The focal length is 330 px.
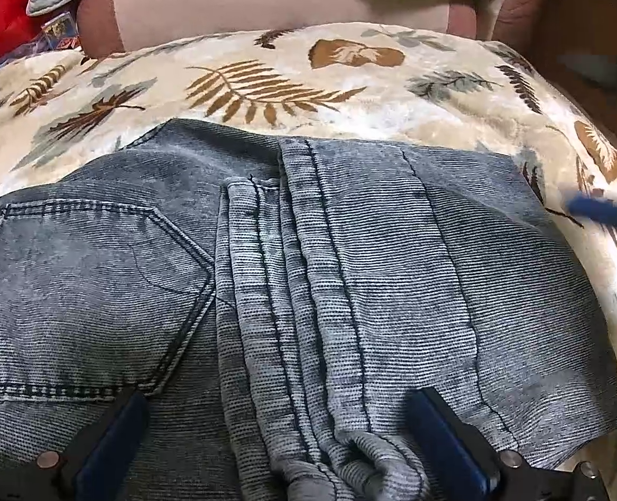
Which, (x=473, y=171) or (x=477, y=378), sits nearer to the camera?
(x=477, y=378)

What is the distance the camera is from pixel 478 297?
12.3 cm

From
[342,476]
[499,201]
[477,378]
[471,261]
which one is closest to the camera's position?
[342,476]

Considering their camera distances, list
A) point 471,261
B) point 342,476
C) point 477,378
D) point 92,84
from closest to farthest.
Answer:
1. point 342,476
2. point 477,378
3. point 471,261
4. point 92,84

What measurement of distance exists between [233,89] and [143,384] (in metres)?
0.263

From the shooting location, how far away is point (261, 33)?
0.417 metres

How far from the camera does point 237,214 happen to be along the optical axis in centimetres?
14.5

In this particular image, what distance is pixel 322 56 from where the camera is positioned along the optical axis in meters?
0.335

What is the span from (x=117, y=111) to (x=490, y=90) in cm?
41.9

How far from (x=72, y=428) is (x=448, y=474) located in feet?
0.401

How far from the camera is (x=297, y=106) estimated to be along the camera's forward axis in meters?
0.246

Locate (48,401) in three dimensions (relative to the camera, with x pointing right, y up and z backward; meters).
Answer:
(-0.092, -0.051, -0.079)

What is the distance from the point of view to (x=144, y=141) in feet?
0.585

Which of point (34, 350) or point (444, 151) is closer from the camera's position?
point (34, 350)

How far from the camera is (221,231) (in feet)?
0.465

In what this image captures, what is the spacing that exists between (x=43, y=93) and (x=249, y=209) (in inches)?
18.21

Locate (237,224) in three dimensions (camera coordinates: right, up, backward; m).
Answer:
(-0.031, 0.012, -0.142)

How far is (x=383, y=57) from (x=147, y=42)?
398mm

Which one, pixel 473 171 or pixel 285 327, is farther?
pixel 473 171

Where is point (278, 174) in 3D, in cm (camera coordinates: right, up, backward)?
(-1.5, 4.0, -16.6)

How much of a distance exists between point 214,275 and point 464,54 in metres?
0.541

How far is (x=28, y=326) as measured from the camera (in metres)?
0.091

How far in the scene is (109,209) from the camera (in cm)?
14.3
